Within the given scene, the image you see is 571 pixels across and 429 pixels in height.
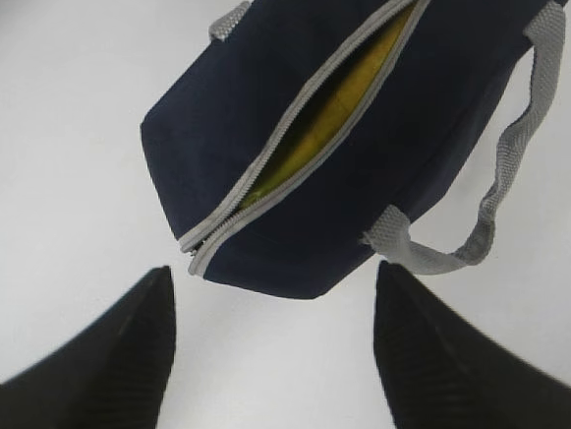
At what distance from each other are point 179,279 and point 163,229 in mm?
44

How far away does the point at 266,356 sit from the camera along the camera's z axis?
393 millimetres

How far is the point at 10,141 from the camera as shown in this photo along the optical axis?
1.372 feet

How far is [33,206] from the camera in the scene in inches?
16.22

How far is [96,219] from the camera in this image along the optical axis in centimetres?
40.9

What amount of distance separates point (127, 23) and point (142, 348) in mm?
403

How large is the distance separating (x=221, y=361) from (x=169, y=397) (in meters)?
0.050

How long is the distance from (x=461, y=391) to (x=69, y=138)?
1.362 ft

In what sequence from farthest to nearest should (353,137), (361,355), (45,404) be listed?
(361,355), (353,137), (45,404)

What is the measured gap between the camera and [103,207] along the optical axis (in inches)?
16.14

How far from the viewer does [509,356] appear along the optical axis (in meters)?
0.081

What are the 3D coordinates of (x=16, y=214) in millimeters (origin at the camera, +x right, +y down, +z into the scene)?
(-229, 0, 412)

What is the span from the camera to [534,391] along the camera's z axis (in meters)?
0.070

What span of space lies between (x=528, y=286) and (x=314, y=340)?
0.576 feet

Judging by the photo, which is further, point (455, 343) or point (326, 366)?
point (326, 366)

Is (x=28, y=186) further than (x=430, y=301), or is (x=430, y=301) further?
(x=28, y=186)

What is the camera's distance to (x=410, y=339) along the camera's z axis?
9.7 cm

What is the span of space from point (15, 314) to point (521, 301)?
412 millimetres

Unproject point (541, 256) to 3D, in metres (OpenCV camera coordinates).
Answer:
(0.205, 0.033, 0.394)

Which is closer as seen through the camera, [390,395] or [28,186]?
[390,395]

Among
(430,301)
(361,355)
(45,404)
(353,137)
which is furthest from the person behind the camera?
(361,355)

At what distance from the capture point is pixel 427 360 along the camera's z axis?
0.088m

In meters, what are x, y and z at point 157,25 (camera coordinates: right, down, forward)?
(-0.114, -0.168, 0.425)
